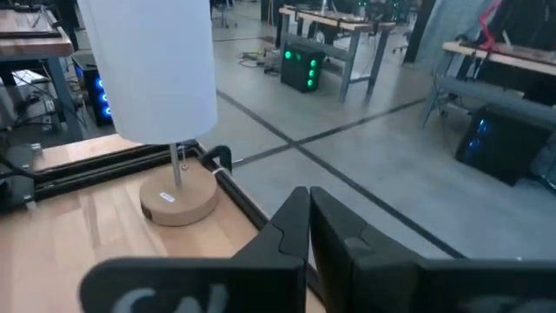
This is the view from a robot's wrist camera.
Work out how far the surface at (108, 22) is from the camera's viewpoint. In meters, please. A rough figure will do. Use a full sentence.
Answer:
Seen from the camera, the surface at (108, 22) lies at a depth of 0.3m.
Say the depth of the surface at (453, 52). In meters, please. A rough figure will do. Use a full sentence.
Answer:
From the look of it, the surface at (453, 52) is 2.5m from the camera.
Do you think the surface at (414, 85) or the surface at (428, 254) is closer to the camera? Use a full sentence.
Answer:
Depth-wise, of the surface at (414, 85) and the surface at (428, 254), the nearer is the surface at (428, 254).
Which is the more distant of the surface at (421, 30) and the surface at (77, 123)? Use a full sentence.
Answer:
Comparing the surface at (421, 30) with the surface at (77, 123), the object at greater depth is the surface at (421, 30).
Give me the depth of the surface at (526, 75). In meters, please. A rough figure will do. Tell me briefly.
Answer:
The surface at (526, 75) sits 2.1m from the camera.
